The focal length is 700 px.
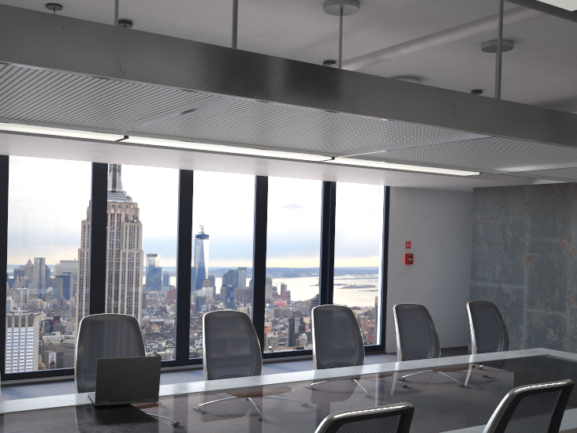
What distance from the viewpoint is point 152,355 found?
861 centimetres

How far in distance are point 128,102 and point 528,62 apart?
4490 millimetres

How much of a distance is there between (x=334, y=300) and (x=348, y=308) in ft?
14.0

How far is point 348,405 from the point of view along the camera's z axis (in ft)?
13.5

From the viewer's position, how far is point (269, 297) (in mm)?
9626

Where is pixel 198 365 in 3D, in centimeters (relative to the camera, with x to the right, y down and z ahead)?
(-117, 193, 892)

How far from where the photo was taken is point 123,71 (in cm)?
258

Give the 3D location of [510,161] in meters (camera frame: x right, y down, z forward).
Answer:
(1.58, -0.39, 5.12)

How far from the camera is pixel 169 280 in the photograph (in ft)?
28.7

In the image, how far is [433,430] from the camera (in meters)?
3.64

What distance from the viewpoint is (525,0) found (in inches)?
126

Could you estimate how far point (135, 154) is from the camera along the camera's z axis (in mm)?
7098

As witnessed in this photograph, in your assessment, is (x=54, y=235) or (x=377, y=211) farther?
(x=377, y=211)

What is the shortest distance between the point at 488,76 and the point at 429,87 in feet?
12.6

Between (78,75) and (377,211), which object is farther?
(377,211)

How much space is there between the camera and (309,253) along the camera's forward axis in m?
10.0

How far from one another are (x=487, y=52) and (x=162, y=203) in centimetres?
440

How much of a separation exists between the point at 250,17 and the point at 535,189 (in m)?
5.86

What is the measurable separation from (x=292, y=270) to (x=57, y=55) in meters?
7.58

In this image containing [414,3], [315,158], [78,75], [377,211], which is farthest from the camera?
[377,211]

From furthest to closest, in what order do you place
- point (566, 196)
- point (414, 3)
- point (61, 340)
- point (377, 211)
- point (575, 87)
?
point (377, 211), point (566, 196), point (61, 340), point (575, 87), point (414, 3)

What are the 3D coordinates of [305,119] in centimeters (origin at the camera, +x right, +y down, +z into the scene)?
(8, -48, 350)
